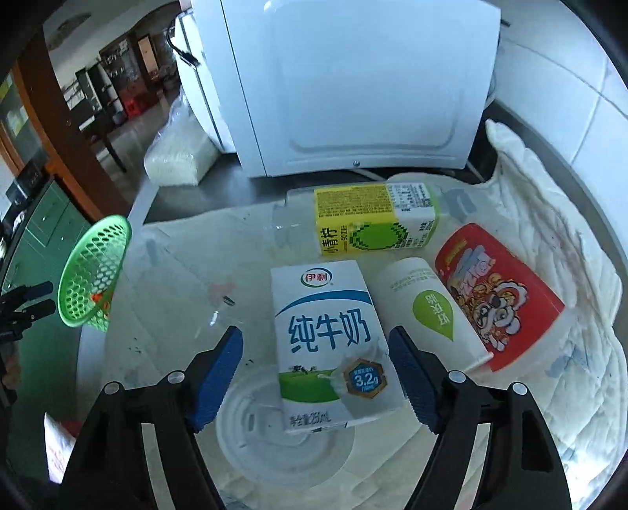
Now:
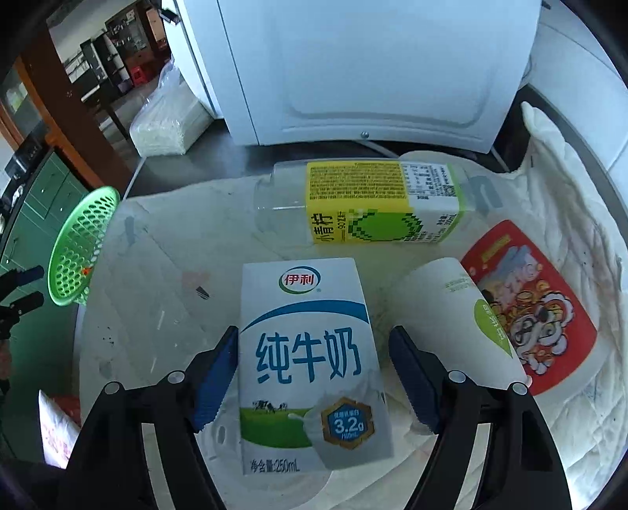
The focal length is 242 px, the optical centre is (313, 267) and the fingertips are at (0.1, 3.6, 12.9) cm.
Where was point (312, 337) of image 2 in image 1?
[330, 317]
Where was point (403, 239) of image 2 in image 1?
[393, 246]
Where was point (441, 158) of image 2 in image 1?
[421, 178]
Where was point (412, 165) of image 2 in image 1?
[395, 185]
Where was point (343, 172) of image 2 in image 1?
[343, 195]
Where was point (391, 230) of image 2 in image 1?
[383, 238]
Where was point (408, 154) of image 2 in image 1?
[394, 177]
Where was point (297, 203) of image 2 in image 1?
[308, 220]
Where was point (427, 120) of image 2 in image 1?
[407, 146]
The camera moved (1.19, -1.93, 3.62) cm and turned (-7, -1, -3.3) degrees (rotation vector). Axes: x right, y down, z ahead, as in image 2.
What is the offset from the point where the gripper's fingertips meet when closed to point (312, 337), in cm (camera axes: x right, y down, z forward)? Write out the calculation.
Same point in image 1: (330, 317)
Lens distortion: small
With the camera's turn undone = (330, 317) rotated by (7, 1, 3.3) degrees = (332, 288)
Shift in y = 288 − 337 = -49 px
Pixels from centre = 288 − 267 = 21 px
Depth = (focal length × move down − pixels from centre × move ahead) / shift = (242 × (-1.93) − 21 × 3.62) / (-49) = (-467.06 − 76.02) / (-49) = -543.08 / (-49) = 11.1 cm
Right of the camera = (x − centre x) × depth / focal length = (312 − 313) × 11.1 / 242 = 0.0 cm
Down from the camera = (y − centre y) × depth / focal length = (337 − 267) × 11.1 / 242 = 3.2 cm
From the fingertips = (right, down, depth) − fingertips = (0.0, 3.2, 11.1) − (0.1, 3.6, 12.9) = (-0.1, -0.4, -1.8) cm
Between the fingers? yes
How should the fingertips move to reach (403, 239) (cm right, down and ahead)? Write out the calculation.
Same point in image 1: (393, 246)
Lens distortion: small
With the camera's turn undone = (393, 246) rotated by (7, 1, 3.3) degrees = (401, 220)
Shift in y = 220 − 239 = -19 px
Pixels from centre = 220 − 267 = -47 px
Depth = (focal length × move down − pixels from centre × move ahead) / shift = (242 × (-1.93) − (-47) × 3.62) / (-19) = (-467.06 − (-170.14)) / (-19) = -296.92 / (-19) = 15.6 cm
Right of the camera ≈ 6.1 cm
Down from the camera ≈ -2.0 cm
From the fingertips = (right, down, depth) − fingertips = (6.1, -2.0, 15.6) − (0.1, 3.6, 12.9) = (6.0, -5.6, 2.7) cm
Between the fingers? no
